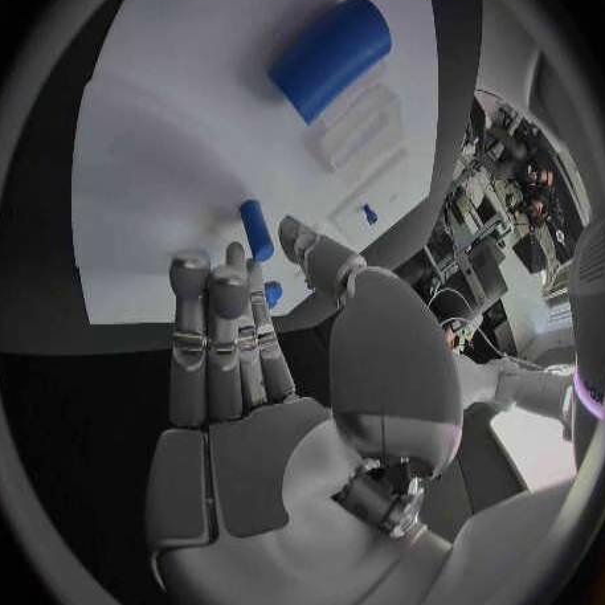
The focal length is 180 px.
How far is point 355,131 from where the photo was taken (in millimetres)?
116

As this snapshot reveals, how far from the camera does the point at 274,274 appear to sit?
9.98 inches

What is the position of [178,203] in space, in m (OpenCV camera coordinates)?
(-0.087, -0.055, 0.098)

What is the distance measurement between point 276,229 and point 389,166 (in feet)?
0.459

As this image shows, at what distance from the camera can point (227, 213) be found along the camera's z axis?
0.431 feet

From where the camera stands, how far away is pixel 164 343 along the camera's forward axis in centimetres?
26.4

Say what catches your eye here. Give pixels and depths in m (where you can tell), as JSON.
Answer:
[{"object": "cylinder", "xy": [328, 54]}, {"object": "small blue peg", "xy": [257, 231], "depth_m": 0.114}]

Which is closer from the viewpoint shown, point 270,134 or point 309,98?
point 309,98

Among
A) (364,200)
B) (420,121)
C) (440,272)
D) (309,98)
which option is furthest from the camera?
(440,272)

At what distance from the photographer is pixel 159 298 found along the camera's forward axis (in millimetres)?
163

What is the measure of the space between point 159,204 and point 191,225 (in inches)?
1.26

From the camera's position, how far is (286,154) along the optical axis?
113 mm

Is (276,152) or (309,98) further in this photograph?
(276,152)

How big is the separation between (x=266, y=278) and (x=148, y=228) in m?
0.171

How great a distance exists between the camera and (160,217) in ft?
0.318

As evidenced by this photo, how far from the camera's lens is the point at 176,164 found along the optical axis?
78mm

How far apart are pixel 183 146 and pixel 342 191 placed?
15.1cm

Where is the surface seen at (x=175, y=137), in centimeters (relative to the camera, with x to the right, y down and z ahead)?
(-7.1, -7.4, 6.7)
